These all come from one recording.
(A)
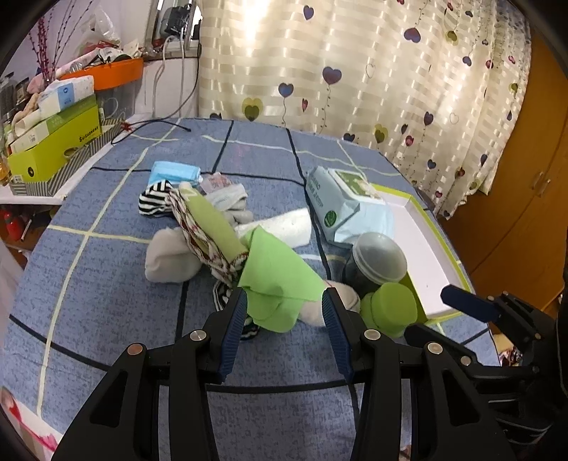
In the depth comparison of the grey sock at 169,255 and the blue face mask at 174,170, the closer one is the grey sock.
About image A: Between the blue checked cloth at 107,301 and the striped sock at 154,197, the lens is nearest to the blue checked cloth.
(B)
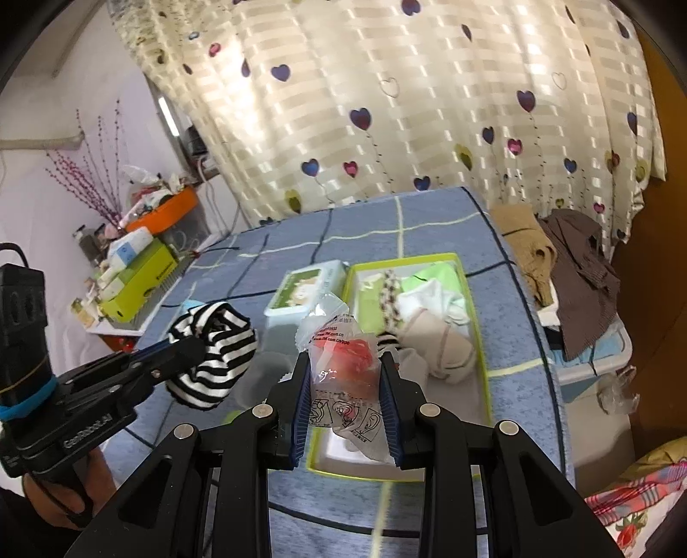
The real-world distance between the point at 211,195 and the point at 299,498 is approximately 929mm.
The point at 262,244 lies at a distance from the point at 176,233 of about 419mm.
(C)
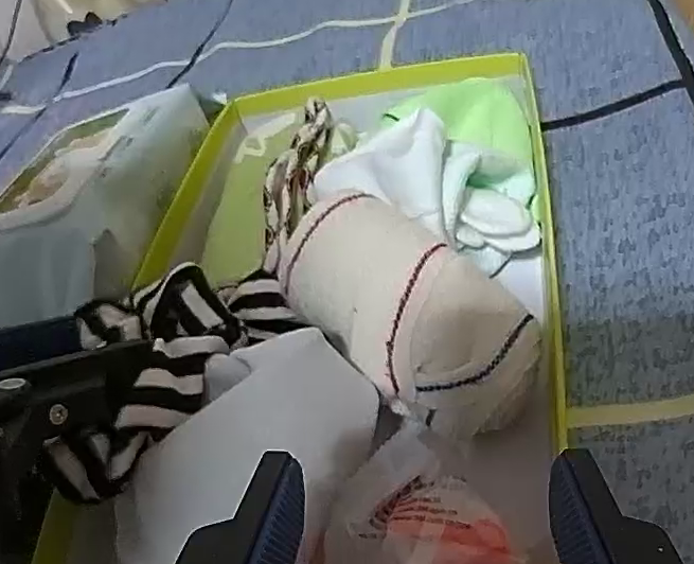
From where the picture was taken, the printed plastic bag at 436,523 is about 141mm away.
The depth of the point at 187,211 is 283mm.
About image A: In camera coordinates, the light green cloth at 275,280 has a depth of 185mm.
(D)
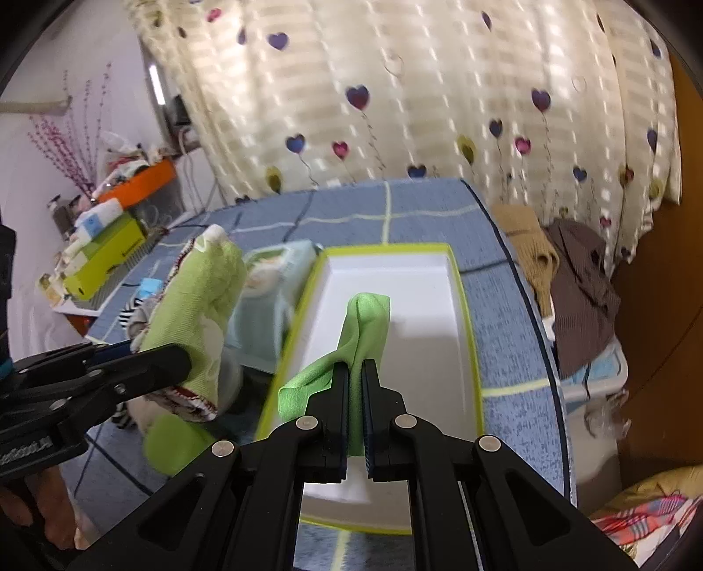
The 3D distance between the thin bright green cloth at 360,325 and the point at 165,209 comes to 901mm.
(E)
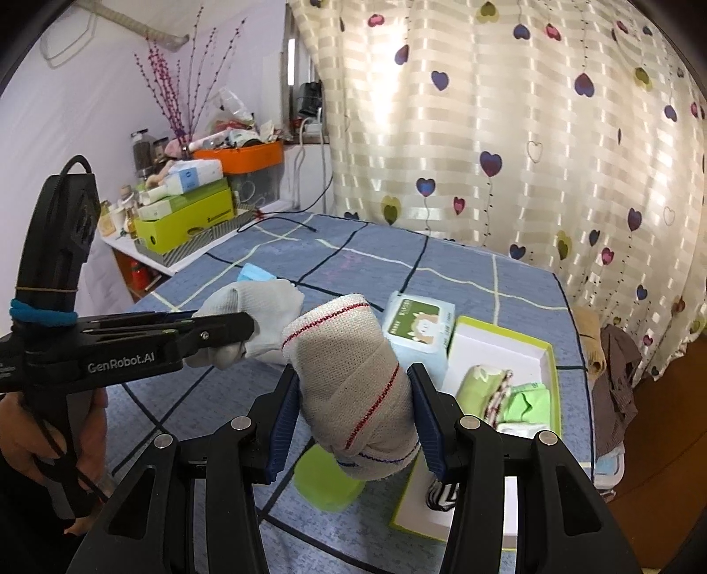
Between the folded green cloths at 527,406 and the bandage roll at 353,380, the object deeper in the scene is the folded green cloths.
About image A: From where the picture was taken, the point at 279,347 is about 190mm away.
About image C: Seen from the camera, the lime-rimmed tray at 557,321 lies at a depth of 175mm.
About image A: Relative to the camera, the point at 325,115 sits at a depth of 665mm.
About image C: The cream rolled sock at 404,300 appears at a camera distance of 173mm.
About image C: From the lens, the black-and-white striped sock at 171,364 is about 177mm away.
